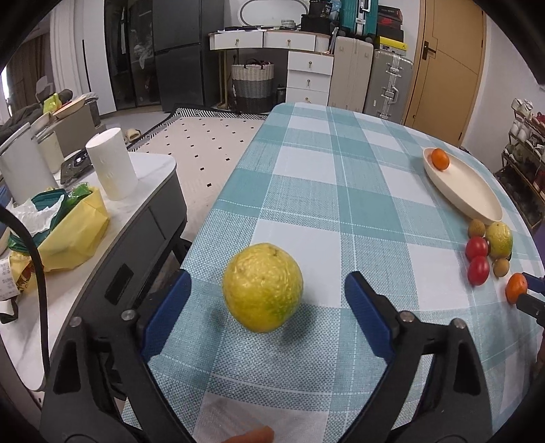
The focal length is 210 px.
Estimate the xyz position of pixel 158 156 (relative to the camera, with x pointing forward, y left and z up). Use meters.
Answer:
(0.514, 0.303, 0.157)

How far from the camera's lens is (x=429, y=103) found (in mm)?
2120

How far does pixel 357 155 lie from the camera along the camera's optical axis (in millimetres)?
352

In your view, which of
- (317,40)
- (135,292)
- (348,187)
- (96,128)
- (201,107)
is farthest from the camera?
(201,107)

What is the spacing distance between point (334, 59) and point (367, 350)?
2169 millimetres

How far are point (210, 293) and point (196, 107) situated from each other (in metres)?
2.556

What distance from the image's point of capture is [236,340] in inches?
5.43

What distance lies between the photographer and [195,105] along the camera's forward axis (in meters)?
2.191

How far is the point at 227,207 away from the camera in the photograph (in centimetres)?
23.2

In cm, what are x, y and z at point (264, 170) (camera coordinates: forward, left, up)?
(28.6, 0.3, 5.9)

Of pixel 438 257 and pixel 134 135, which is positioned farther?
pixel 134 135

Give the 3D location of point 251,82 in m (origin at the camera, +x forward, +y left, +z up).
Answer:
(1.852, 0.162, 1.347)

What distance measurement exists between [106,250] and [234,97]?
2374 millimetres

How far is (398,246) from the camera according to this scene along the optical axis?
0.202 meters

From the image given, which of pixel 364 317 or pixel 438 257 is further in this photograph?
pixel 438 257

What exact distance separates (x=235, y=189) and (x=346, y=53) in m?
2.039

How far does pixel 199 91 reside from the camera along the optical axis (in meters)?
2.079

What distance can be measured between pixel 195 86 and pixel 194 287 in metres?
2.546

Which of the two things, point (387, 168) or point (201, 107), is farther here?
point (201, 107)

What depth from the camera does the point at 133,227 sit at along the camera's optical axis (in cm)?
37.0

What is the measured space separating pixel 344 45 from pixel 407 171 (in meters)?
1.862

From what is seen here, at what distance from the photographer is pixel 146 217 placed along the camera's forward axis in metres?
0.413

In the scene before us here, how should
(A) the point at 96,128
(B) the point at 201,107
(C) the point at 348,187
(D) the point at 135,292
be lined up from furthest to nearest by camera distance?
(B) the point at 201,107 > (A) the point at 96,128 > (D) the point at 135,292 > (C) the point at 348,187
